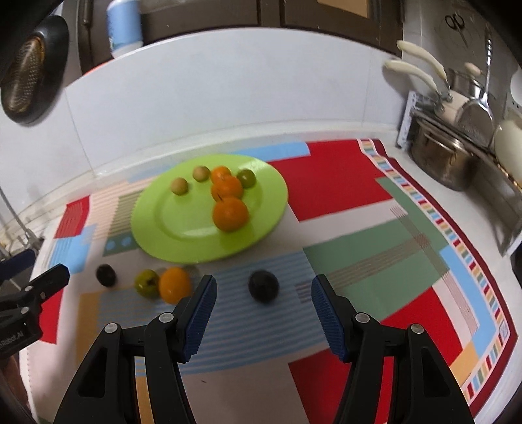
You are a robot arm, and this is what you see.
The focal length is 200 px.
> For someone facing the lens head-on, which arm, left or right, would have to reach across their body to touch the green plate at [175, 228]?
Left
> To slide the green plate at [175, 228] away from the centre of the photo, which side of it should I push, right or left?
Right
